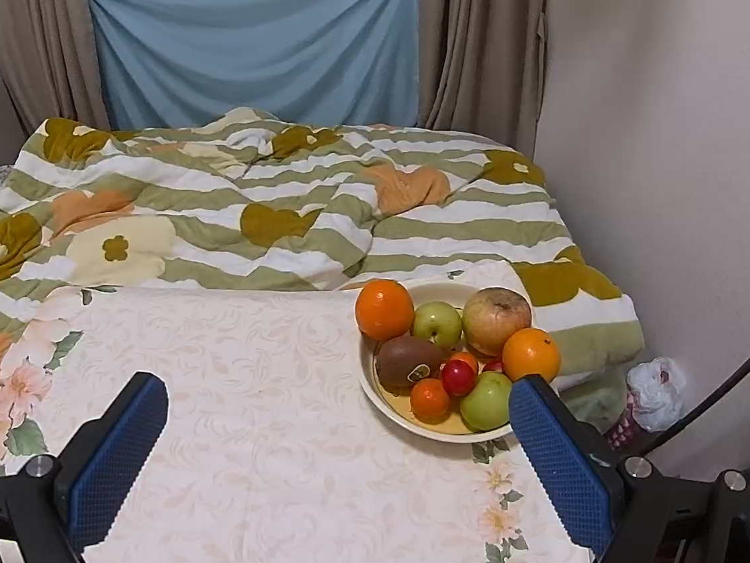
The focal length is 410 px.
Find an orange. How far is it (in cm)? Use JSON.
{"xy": [384, 308], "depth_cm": 37.6}
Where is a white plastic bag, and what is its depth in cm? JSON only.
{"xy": [658, 383], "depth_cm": 61.3}
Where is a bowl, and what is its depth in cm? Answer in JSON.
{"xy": [451, 431], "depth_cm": 34.0}
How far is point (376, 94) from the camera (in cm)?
154.5
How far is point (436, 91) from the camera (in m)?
1.395
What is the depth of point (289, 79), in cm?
150.1
